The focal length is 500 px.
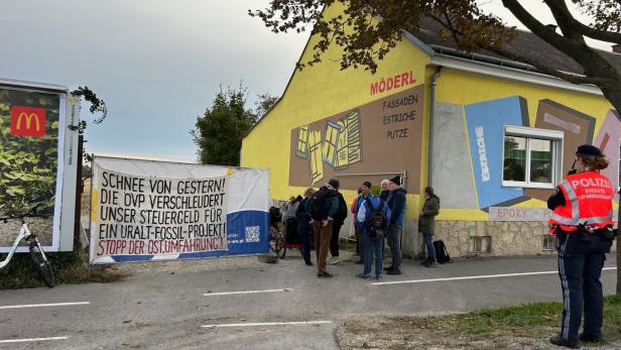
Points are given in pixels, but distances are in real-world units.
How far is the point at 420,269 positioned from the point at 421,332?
4.77 metres

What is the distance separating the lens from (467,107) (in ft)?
39.6

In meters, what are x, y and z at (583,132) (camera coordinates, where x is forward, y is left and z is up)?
(13.80, -7.53, 1.17)

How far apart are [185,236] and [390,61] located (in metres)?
7.03

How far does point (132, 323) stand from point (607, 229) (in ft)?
17.2

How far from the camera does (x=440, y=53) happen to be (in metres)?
11.3

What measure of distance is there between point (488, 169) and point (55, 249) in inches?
377

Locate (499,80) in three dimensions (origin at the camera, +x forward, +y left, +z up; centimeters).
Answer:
(1249, -473, 237)

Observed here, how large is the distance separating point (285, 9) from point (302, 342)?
5.76m

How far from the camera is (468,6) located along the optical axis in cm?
807

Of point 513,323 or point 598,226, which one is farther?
point 513,323

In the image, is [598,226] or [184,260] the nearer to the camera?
[598,226]

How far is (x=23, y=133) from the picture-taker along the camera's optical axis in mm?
8469

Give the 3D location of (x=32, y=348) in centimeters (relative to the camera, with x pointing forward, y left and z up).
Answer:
(499, 277, -173)

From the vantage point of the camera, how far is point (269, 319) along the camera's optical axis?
20.2 ft

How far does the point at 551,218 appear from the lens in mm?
4922

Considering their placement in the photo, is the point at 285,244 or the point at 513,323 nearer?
the point at 513,323

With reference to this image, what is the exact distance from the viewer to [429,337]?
207 inches

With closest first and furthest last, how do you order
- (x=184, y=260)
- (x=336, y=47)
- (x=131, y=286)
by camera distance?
(x=131, y=286), (x=184, y=260), (x=336, y=47)

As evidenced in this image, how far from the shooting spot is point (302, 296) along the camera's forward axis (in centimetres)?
751

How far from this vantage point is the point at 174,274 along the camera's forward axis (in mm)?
9172

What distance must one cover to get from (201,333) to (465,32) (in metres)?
6.09

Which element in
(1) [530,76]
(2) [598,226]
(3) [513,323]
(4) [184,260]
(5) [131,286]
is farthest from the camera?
(1) [530,76]
